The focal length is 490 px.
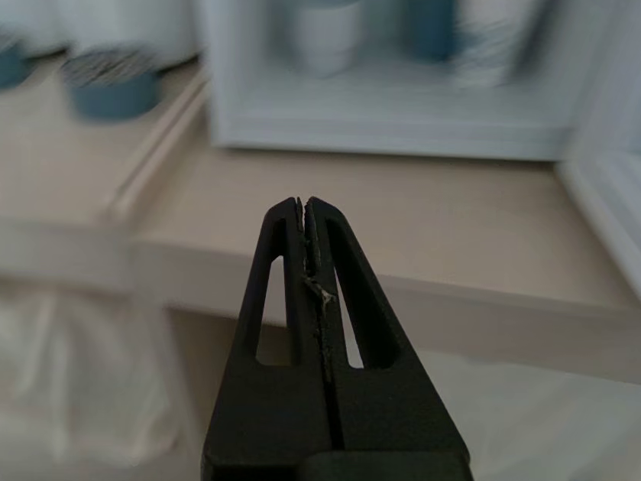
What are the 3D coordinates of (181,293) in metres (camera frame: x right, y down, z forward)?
(-0.138, 0.052, 0.477)

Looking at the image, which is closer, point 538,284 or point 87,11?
point 538,284

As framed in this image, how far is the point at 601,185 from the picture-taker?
16.72 inches

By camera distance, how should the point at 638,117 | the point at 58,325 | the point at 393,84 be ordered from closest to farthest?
the point at 638,117 < the point at 393,84 < the point at 58,325

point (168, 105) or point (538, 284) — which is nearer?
point (538, 284)

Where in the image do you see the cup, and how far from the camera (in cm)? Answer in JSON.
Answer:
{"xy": [328, 30], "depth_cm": 51.8}

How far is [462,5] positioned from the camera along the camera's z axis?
1.642 feet

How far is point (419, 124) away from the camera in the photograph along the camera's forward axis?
493 mm

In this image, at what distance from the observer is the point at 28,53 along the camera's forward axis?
0.696m

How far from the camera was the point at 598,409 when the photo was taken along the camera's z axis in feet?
2.120

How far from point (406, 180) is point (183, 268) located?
0.233m

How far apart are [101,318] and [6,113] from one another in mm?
328

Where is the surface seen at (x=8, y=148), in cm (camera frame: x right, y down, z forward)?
(-35.8, -10.6, 52.7)

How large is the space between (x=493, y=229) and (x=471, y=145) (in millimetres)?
96

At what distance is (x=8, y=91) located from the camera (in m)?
0.631

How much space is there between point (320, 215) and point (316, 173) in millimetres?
382

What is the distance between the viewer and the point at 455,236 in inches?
17.50

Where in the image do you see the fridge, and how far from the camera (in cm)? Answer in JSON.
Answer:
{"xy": [382, 129], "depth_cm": 49.7}

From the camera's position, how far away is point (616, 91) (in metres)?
0.413
